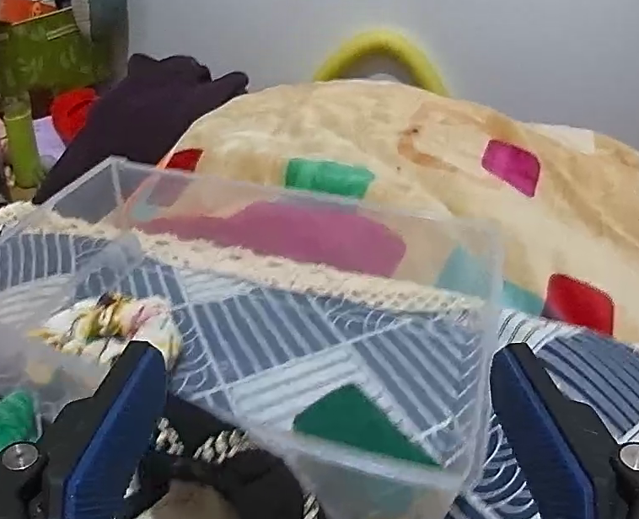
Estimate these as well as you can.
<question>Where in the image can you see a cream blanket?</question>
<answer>(425, 143)</answer>
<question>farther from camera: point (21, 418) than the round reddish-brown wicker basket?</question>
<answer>Can't see any round reddish-brown wicker basket.</answer>
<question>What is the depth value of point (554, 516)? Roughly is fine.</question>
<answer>0.08 m.</answer>
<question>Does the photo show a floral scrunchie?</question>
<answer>Yes.</answer>
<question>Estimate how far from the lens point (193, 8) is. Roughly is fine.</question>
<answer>1.54 m.</answer>
